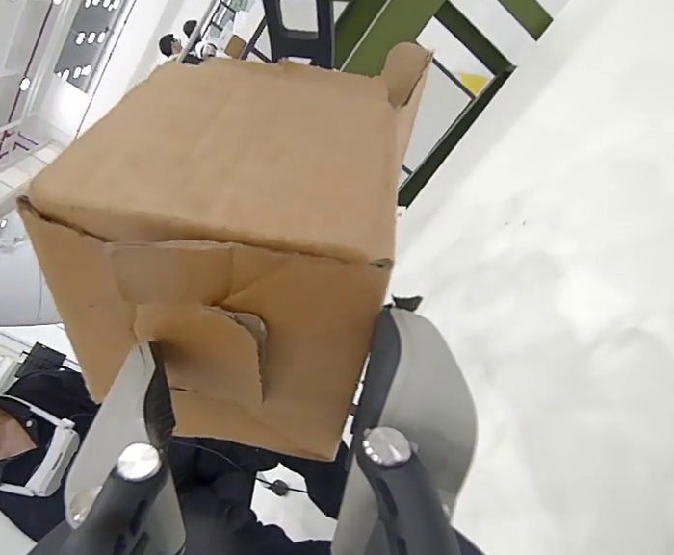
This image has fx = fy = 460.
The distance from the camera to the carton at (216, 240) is 10.6 cm.
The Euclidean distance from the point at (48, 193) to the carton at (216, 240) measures 3.9 cm.
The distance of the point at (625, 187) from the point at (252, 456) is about 78.0 cm.
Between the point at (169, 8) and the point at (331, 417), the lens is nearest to the point at (331, 417).
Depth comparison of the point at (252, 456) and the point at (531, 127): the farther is the point at (252, 456).
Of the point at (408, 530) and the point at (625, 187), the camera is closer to the point at (408, 530).
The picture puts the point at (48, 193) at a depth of 9.9 cm.
